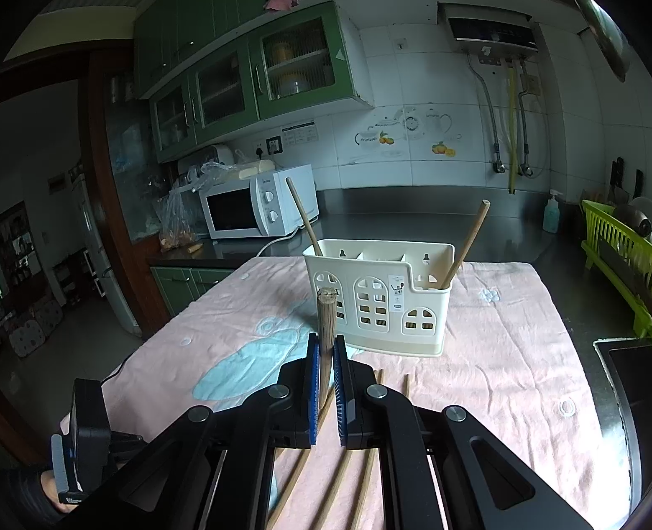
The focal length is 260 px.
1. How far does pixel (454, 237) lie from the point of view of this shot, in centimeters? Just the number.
74.9
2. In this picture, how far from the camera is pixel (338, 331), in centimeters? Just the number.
37.6
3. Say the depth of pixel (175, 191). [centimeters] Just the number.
116.6
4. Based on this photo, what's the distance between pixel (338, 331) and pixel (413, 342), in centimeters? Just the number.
11.3
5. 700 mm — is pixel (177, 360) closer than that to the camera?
yes
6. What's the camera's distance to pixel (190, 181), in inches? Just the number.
47.8
